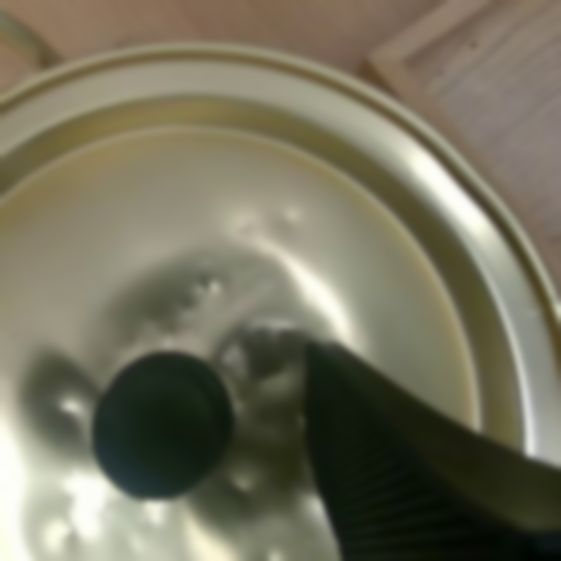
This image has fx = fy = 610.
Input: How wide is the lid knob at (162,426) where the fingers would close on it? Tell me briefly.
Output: Around 3.0 centimeters across.
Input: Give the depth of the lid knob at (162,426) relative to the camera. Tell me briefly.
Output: About 10.9 centimeters from the camera.
